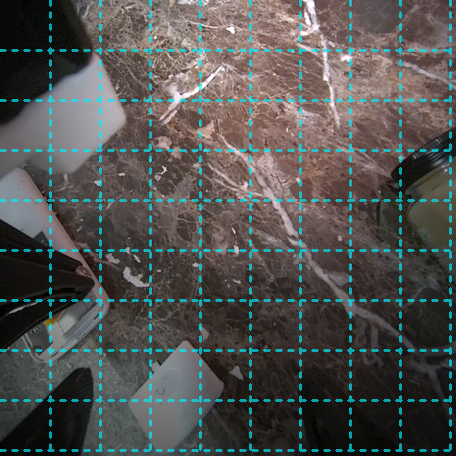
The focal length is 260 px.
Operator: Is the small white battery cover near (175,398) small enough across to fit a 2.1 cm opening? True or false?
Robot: false
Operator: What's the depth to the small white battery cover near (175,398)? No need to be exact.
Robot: approximately 15 cm
